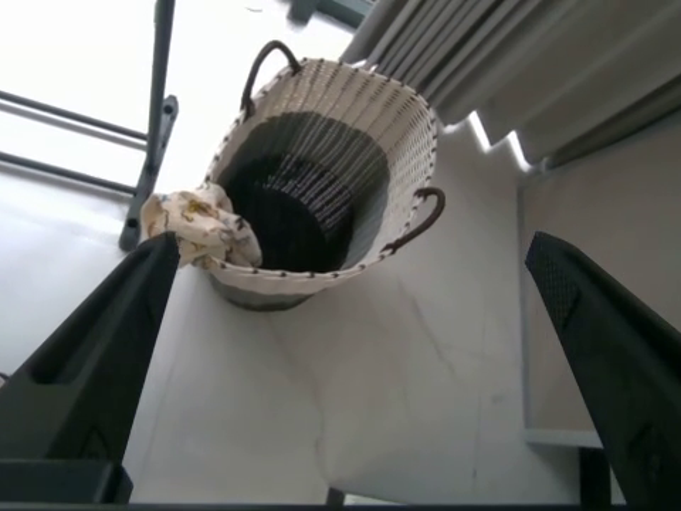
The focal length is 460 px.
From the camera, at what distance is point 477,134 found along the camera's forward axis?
1.522m

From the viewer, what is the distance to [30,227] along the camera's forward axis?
3.017ft

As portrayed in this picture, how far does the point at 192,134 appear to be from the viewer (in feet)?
3.681

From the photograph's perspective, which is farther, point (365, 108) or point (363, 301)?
point (363, 301)

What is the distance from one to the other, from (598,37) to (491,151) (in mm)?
442

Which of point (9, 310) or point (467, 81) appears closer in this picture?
point (9, 310)

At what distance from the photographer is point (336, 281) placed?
0.698 m

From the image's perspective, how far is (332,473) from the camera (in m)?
1.057

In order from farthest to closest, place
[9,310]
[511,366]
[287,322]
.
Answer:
[511,366] → [287,322] → [9,310]

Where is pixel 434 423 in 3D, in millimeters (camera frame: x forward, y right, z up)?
(1194, 243, -433)

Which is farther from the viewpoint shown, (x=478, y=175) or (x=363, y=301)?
(x=478, y=175)

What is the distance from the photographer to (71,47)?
1050mm

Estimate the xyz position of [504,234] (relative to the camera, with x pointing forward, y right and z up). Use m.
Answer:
(1.461, 0.511, 0.065)

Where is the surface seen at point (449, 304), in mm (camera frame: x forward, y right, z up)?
(1307, 304, -137)

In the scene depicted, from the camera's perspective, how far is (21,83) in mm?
983

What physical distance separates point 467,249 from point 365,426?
0.600m

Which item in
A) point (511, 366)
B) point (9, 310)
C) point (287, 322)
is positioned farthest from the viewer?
point (511, 366)

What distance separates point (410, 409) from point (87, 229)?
0.882m

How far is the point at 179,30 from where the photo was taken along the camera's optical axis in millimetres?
1175

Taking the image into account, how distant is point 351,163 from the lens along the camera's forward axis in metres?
1.040

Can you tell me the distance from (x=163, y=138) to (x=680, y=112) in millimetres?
1284

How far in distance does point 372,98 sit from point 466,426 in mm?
871

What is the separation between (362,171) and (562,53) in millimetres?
653
